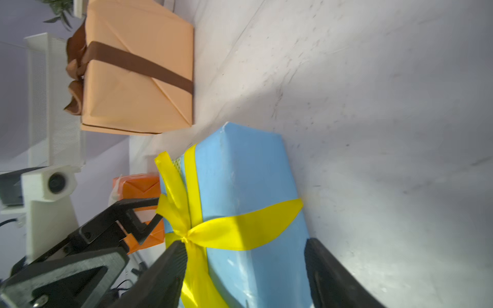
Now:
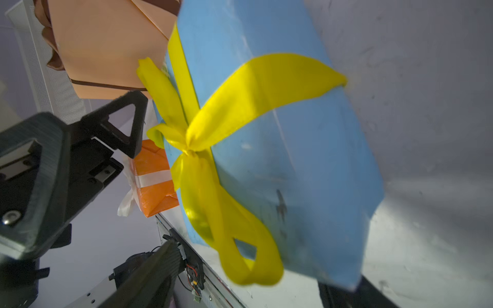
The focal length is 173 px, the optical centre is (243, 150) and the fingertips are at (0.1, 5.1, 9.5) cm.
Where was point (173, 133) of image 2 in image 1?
[177, 223]
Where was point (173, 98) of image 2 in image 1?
[181, 192]
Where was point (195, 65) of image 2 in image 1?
[204, 186]
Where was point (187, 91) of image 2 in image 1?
[194, 197]
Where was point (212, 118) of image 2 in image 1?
[211, 231]
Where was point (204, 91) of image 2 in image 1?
[207, 206]
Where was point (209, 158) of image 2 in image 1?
[203, 253]
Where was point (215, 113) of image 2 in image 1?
[213, 230]
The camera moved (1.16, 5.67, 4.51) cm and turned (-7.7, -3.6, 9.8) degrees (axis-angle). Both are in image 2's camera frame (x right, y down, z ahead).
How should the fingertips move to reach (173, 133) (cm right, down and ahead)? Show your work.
Same point in image 1: (177, 223)
Lens distortion: small, but non-square pixels can throw off triangulation
Depth ≈ 10.7 cm
Right of the camera = (x − centre x) × depth ÷ focal length = (173 − 243) × 10.7 ÷ 173 = -4.3 cm
Down from the camera = (y − centre y) × depth ÷ focal length = (133 − 150) × 10.7 ÷ 173 = -1.1 cm
Offset = (right, down, depth) − fingertips = (-4.3, -1.1, 10.7) − (0.1, 5.1, 9.5) = (-4.4, -6.2, 1.2) cm
Between the fingers? no
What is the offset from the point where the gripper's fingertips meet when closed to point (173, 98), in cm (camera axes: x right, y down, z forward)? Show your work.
Same point in image 1: (181, 192)
Lens distortion: small, but non-square pixels can throw off triangulation
Depth ≈ 11.4 cm
Right of the camera ≈ -4.6 cm
Down from the camera ≈ -3.2 cm
Offset = (right, down, depth) − fingertips = (-4.6, -3.2, 11.4) − (0.1, 5.1, 9.5) = (-4.7, -8.3, 1.9) cm
Between the fingers? no
